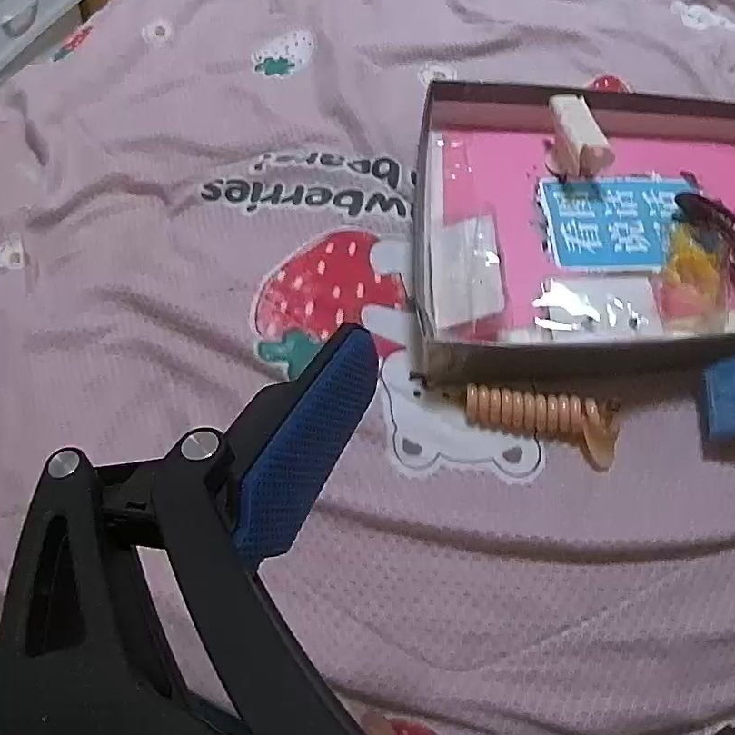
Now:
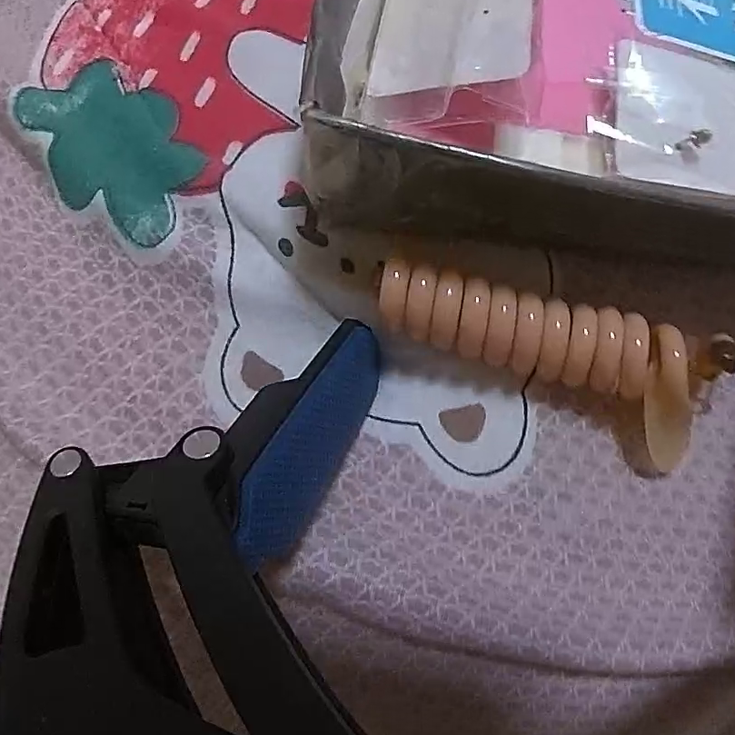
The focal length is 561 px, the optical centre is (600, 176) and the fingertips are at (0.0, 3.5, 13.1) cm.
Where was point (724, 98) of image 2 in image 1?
[606, 293]
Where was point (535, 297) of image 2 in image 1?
[530, 394]
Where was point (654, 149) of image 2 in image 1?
[571, 328]
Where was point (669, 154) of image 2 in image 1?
[578, 328]
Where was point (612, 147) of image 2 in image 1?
[550, 331]
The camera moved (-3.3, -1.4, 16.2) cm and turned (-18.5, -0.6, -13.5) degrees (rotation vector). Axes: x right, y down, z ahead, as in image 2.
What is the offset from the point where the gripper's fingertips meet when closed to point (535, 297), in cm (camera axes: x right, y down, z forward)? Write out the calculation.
Same point in image 1: (530, 394)
Lens distortion: too large to triangulate
Estimated depth ≈ 10.8 cm
Right of the camera = (x - centre x) × depth / focal length = (535 - 600) × 10.8 / 561 = -1.3 cm
Down from the camera = (y - centre y) × depth / focal length = (297 - 176) × 10.8 / 561 = 2.3 cm
From the fingertips = (right, down, depth) - fingertips = (-1.3, 2.3, 10.8) - (0.0, 3.5, 13.1) = (-1.3, -1.2, -2.3) cm
Between the fingers? maybe
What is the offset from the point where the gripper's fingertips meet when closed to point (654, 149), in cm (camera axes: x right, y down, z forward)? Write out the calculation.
Same point in image 1: (571, 328)
Lens distortion: small
With the camera's turn undone = (571, 328) rotated by (18.5, 0.6, 13.5) degrees = (565, 135)
Parallax in x = 565 - 654 = -89 px
Pixels from centre = 565 - 600 = -35 px
Depth = (focal length × move right - pixels from centre × move ahead) / parallax = (561 × (-3.3) - (-35) × 16.2) / (-89) = (-1851.3 - (-567)) / (-89) = -1284.3 / (-89) = 14.4 cm
Right of the camera = (x - centre x) × depth / focal length = (654 - 600) × 14.4 / 561 = 1.4 cm
Down from the camera = (y - centre y) × depth / focal length = (149 - 176) × 14.4 / 561 = -0.7 cm
From the fingertips = (right, down, depth) - fingertips = (1.4, -0.7, 14.4) - (0.0, 3.5, 13.1) = (1.4, -4.2, 1.3) cm
Between the fingers? no
